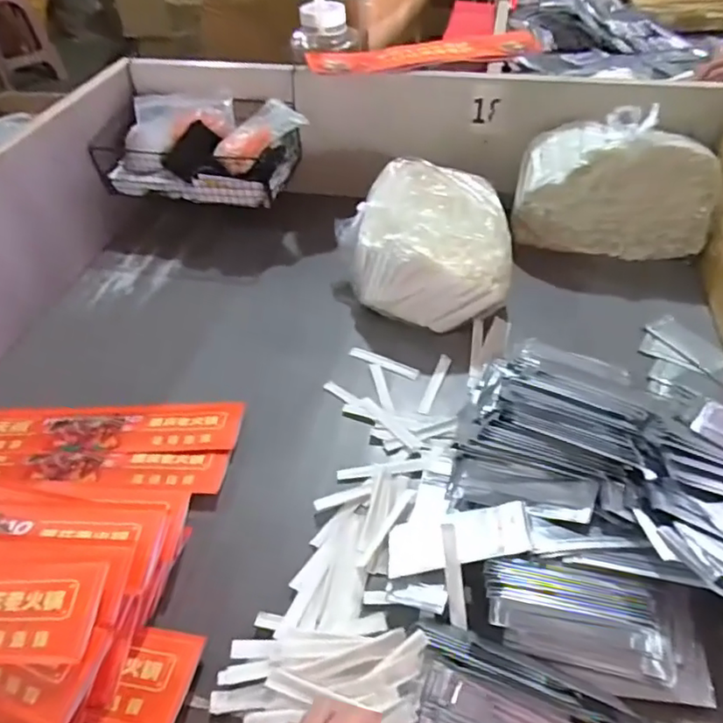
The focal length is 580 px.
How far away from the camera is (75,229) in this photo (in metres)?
0.818

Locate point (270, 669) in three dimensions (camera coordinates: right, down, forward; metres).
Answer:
(-0.069, 0.236, 0.443)

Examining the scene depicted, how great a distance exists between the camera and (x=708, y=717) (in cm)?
42.7

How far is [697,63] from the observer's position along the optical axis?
1295mm

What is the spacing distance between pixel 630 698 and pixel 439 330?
41.4 cm

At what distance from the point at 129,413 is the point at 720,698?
2.027 ft

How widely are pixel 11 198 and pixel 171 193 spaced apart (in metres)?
0.210

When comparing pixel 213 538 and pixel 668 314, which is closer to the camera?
pixel 213 538

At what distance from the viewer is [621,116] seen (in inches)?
29.71

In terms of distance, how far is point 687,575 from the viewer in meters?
0.433

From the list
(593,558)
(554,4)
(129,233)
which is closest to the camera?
(593,558)

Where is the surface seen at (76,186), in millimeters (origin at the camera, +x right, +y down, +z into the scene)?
(-395, -243, 801)

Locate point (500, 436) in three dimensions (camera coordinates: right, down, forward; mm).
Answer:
(123, 66, 511)

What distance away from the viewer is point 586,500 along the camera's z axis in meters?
0.483

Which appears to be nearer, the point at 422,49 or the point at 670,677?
the point at 670,677

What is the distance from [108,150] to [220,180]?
0.624 ft

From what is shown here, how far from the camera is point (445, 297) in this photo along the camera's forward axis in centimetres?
67.9

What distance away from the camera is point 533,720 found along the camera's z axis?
0.402m

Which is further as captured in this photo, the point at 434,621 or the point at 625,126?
the point at 625,126

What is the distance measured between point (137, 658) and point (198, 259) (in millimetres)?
550

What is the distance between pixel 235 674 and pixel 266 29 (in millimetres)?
974

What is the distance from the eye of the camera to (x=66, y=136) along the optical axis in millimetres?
764

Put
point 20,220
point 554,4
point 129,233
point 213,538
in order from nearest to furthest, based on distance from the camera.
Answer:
point 213,538 < point 20,220 < point 129,233 < point 554,4
